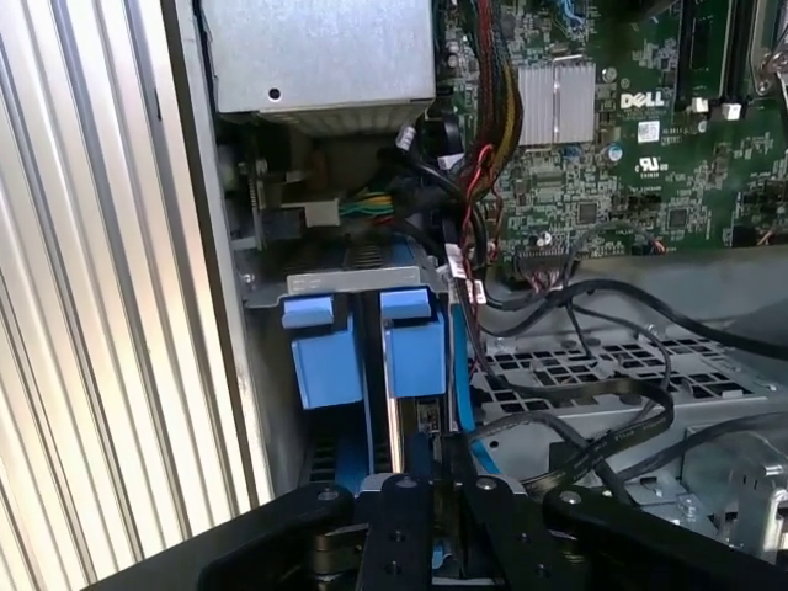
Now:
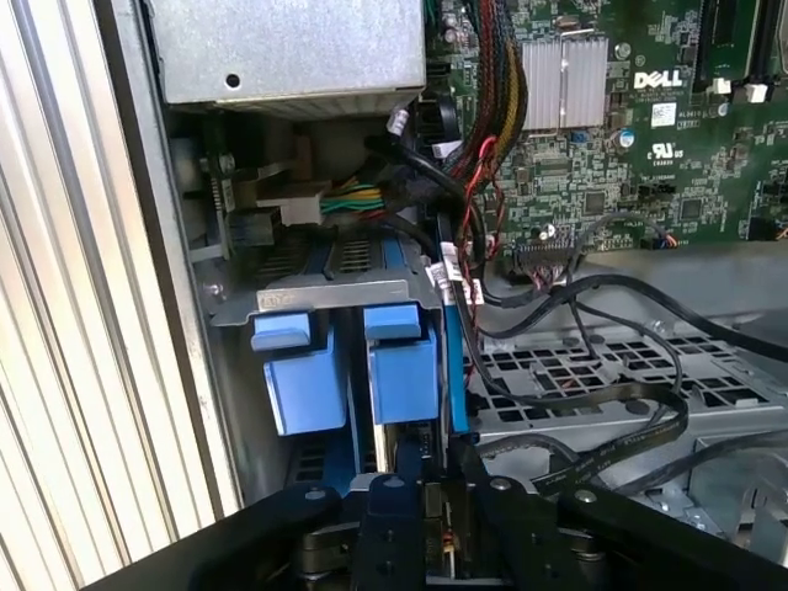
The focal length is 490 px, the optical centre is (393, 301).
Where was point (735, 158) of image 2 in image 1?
[716, 171]
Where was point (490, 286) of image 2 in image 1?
[492, 291]
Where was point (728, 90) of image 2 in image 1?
[706, 109]
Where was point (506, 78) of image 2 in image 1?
[503, 96]
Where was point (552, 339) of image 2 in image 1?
[551, 342]
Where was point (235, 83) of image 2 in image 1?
[276, 95]
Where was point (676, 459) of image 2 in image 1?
[667, 447]
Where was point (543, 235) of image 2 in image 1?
[540, 242]
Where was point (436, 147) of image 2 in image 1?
[441, 159]
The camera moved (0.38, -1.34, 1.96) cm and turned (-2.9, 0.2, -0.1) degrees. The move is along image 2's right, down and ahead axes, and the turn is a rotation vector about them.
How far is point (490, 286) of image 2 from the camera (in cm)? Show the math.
Match in image 1: (492, 291)
Lens distortion: small
Corrected for the turn = (492, 291) rotated by (2.9, -0.2, 0.1) degrees = (490, 266)
Shift in y = 266 - 286 = -20 px
Pixels from centre = 266 - 301 = -35 px
Depth = (focal length * move down - pixels from centre * move ahead) / shift = (490 * (-1.34) - (-35) * 1.96) / (-20) = (-656.6 - (-68.6)) / (-20) = -588 / (-20) = 29.4 cm
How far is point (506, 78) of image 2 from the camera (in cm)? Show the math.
Match in image 1: (503, 96)
Lens distortion: small
Corrected for the turn = (503, 96) rotated by (2.9, -0.2, 0.1) degrees = (504, 67)
Shift in y = 67 - 78 = -11 px
Pixels from centre = 67 - 301 = -234 px
Depth = (focal length * move down - pixels from centre * move ahead) / shift = (490 * (-1.34) - (-234) * 1.96) / (-11) = (-656.6 - (-458.64)) / (-11) = -197.96 / (-11) = 18.0 cm
